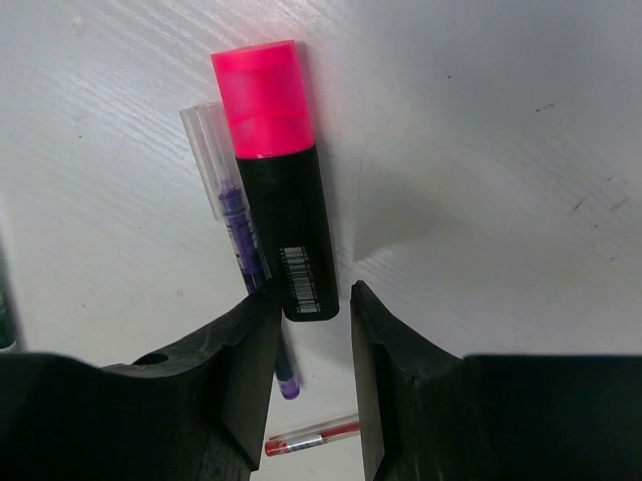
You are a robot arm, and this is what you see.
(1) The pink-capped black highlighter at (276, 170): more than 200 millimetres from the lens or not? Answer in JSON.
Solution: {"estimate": false}
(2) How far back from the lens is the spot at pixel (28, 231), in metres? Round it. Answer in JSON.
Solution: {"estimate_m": 0.17}
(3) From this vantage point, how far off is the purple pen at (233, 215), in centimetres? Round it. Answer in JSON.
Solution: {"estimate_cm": 15}
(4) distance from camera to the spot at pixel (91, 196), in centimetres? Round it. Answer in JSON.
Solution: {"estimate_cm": 16}
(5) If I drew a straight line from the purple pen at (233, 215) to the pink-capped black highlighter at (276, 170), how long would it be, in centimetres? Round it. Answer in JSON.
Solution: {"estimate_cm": 3}
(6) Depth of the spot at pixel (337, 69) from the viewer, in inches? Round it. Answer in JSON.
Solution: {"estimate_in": 5}
